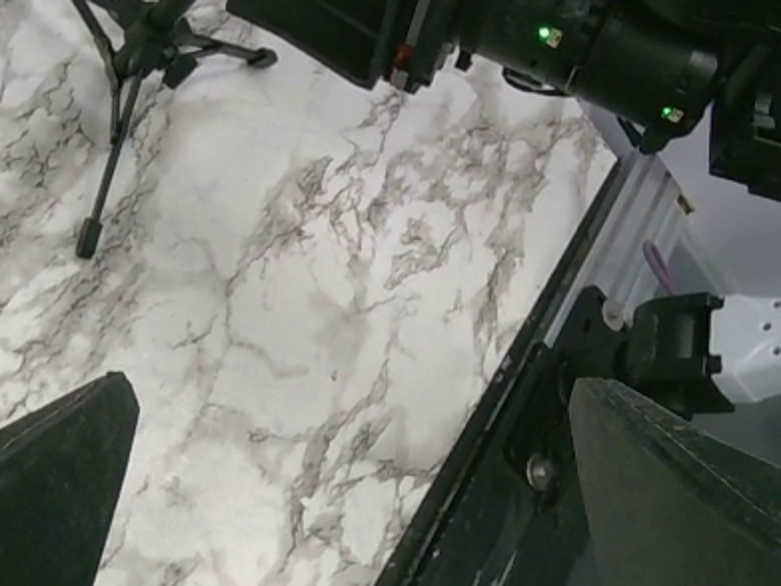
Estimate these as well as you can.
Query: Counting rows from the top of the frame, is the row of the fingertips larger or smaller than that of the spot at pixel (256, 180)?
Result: larger
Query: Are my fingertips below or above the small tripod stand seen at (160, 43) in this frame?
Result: below
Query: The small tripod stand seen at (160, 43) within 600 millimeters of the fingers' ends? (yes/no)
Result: yes
